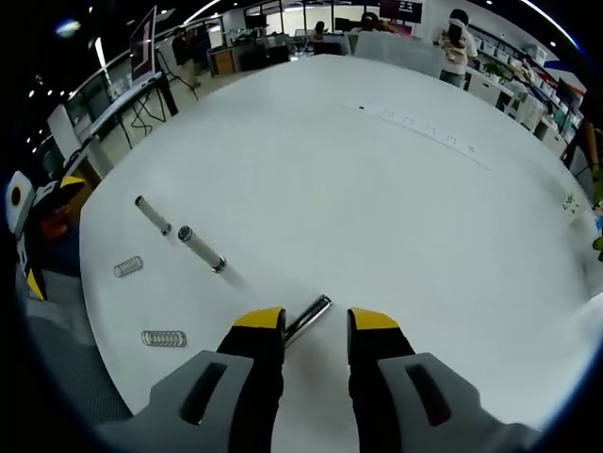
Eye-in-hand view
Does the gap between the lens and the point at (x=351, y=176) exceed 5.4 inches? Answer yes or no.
Yes.

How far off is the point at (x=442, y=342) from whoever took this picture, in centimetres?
Around 11.3 centimetres.

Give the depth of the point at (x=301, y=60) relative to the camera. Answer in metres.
The depth is 0.664 metres.

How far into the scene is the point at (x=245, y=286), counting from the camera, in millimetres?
Approximately 156 millimetres.

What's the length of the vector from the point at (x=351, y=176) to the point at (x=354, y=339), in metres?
Roughly 0.178 metres in a straight line.

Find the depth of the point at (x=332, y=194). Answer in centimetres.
Roughly 20.5 centimetres from the viewpoint.

